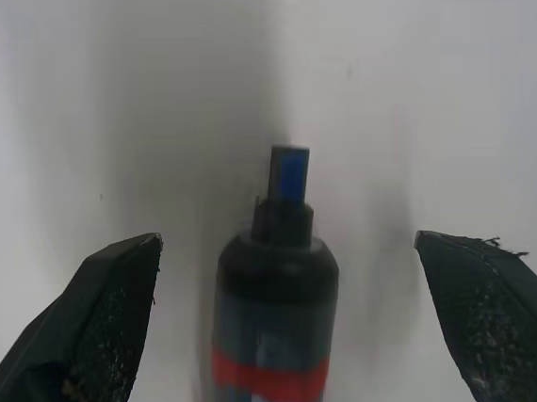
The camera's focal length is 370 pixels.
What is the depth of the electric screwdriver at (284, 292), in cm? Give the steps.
Physical span: about 3.1 cm
Opposite edges: (215, 288), (337, 296)
Span in pixels = sqrt((337 - 215)^2 + (296 - 288)^2) = 122 px
Depth = focal length * physical span / span in pixels = 370 * 3.1 / 122 = 9.4 cm
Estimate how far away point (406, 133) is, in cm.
10.3
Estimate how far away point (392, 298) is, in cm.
11.1
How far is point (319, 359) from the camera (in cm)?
9.3
